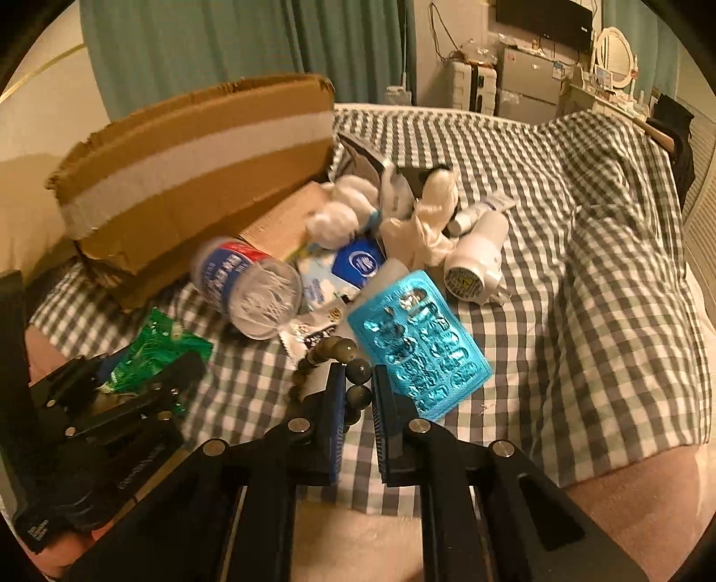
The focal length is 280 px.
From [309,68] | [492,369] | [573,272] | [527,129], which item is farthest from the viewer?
[309,68]

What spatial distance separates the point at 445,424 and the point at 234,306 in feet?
0.526

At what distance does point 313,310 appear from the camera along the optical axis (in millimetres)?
211

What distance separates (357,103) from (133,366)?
2274 millimetres

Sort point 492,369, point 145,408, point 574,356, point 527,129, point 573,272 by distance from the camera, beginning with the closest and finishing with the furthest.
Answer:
1. point 145,408
2. point 574,356
3. point 492,369
4. point 573,272
5. point 527,129

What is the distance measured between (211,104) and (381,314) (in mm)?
198

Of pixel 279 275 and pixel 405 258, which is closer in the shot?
pixel 279 275

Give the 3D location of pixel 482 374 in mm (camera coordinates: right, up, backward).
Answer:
(76, -46, -153)

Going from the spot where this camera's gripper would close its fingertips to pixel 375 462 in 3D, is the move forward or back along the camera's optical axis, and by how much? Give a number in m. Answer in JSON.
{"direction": "forward", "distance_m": 0.020}

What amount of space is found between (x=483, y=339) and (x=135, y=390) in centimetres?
24.5

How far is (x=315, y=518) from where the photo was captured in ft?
0.426

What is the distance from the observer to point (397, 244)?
21.3 cm

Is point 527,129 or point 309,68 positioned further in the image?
point 309,68

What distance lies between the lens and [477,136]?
1.204 ft

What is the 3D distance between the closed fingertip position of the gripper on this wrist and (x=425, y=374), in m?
0.046

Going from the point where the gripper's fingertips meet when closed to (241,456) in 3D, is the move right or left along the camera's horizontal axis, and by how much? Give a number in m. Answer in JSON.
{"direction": "left", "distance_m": 0.035}

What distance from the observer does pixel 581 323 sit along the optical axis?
146mm

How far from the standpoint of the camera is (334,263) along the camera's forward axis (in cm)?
22.2

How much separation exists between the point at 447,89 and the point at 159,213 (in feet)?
6.091

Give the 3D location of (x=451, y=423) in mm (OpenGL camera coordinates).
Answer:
(62, -82, -162)

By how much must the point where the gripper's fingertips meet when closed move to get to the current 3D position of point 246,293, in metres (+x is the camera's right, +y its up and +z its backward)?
(-0.075, 0.041, -0.042)

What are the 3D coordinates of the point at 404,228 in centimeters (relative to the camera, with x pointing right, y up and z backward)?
(3.6, 5.5, -20.5)

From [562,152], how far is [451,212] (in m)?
0.348

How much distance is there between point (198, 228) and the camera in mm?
199

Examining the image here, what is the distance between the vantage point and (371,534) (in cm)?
12.1

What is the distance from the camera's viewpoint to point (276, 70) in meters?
1.377

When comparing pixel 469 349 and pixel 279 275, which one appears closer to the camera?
pixel 469 349
